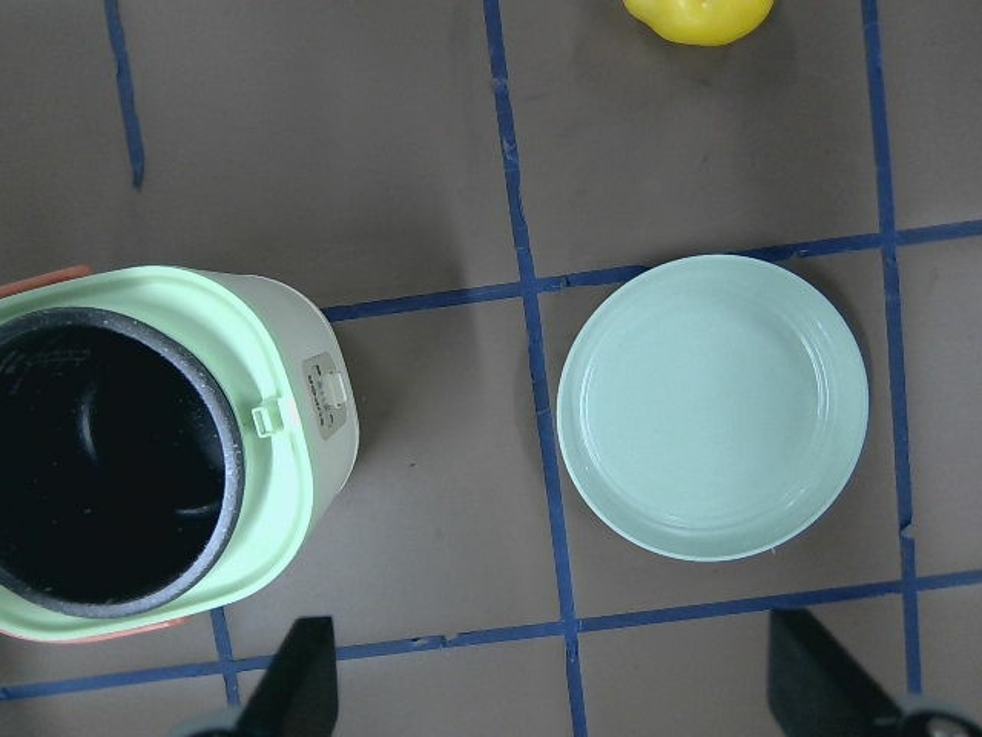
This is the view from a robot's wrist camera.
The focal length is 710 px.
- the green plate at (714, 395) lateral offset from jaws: 13.4 centimeters right.
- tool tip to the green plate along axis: 31.6 centimeters.
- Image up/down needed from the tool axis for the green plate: Up.
